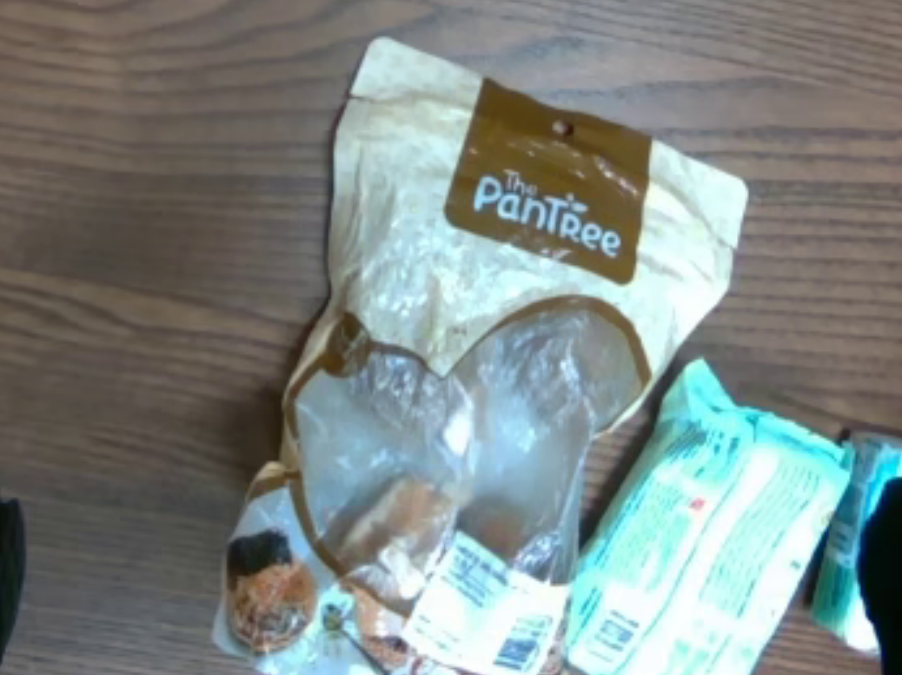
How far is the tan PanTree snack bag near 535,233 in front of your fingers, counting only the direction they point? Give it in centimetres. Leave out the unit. 18.5
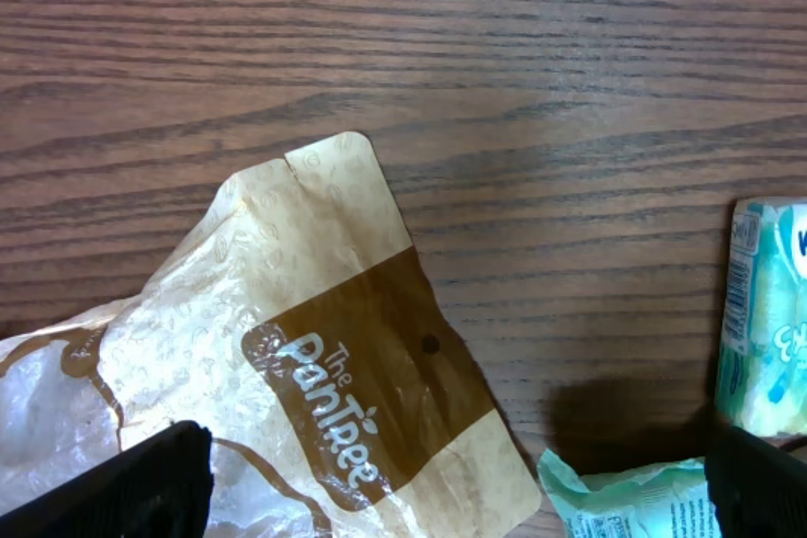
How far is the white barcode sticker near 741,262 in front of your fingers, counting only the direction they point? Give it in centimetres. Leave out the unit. 7.2
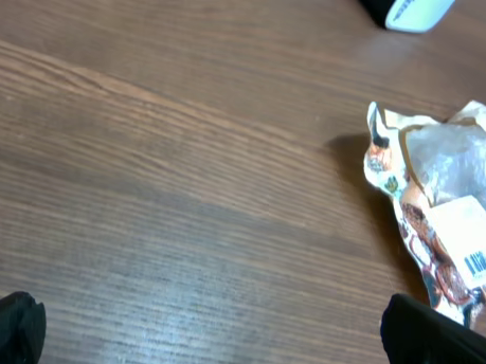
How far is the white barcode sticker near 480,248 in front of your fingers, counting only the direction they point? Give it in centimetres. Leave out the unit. 10.1
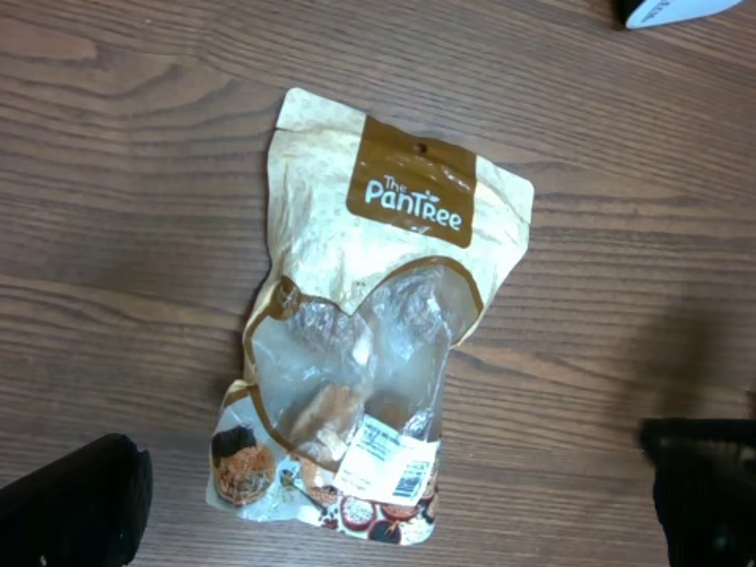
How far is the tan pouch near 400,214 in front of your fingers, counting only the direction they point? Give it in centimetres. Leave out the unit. 18.0
